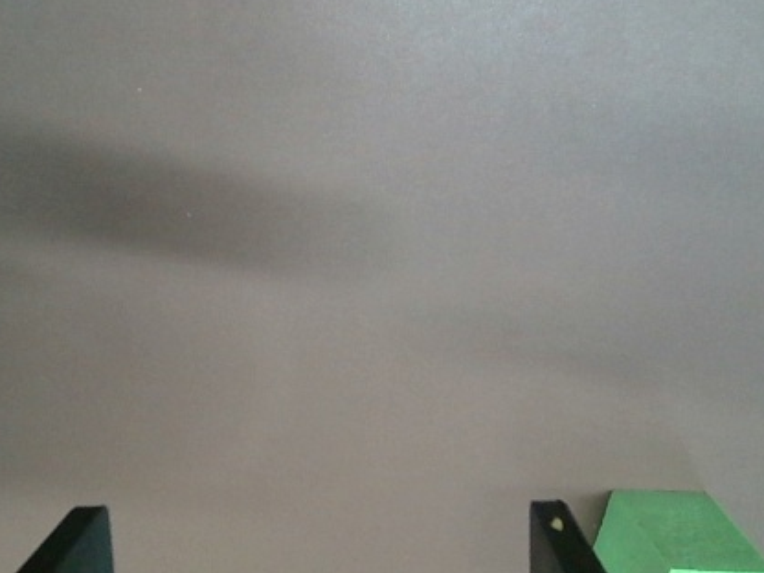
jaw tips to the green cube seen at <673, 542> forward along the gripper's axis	182 millimetres.
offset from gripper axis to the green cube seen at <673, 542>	167 millimetres right, then 110 millimetres down.
